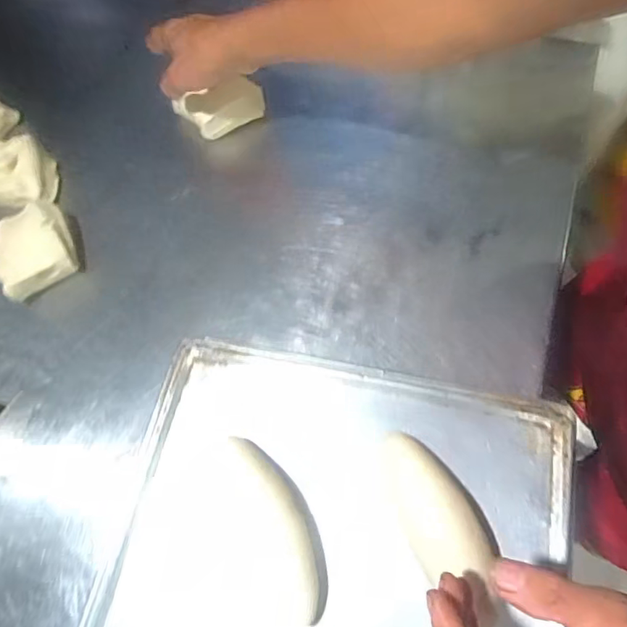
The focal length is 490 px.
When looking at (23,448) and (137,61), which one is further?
(137,61)

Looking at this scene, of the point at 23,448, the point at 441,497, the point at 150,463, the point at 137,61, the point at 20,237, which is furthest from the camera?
the point at 137,61

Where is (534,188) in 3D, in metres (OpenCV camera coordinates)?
(0.227, -0.128, 0.503)

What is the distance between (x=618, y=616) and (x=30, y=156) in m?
0.645

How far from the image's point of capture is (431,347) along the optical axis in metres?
0.443

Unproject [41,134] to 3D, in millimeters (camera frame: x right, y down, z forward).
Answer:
(-341, -225, 623)

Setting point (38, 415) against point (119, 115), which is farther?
point (119, 115)

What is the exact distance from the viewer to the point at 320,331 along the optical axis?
18.15 inches

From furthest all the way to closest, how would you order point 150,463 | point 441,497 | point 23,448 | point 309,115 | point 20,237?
point 309,115 > point 20,237 > point 23,448 > point 150,463 > point 441,497

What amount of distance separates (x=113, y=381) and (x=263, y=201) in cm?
23.8

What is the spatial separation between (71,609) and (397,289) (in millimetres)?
376

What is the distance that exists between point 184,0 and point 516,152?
49.1 cm

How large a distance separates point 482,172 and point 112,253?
1.329ft

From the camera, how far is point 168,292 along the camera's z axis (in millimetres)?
501

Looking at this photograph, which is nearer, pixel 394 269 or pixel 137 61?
pixel 394 269

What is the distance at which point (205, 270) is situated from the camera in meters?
0.506

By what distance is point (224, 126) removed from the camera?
56.3 cm

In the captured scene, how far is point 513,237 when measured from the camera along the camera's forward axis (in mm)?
476

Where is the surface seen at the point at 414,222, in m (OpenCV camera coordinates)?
(0.102, -0.092, 0.497)

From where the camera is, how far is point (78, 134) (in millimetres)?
638

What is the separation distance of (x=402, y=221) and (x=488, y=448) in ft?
0.763

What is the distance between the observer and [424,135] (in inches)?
21.56

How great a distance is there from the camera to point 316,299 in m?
0.475
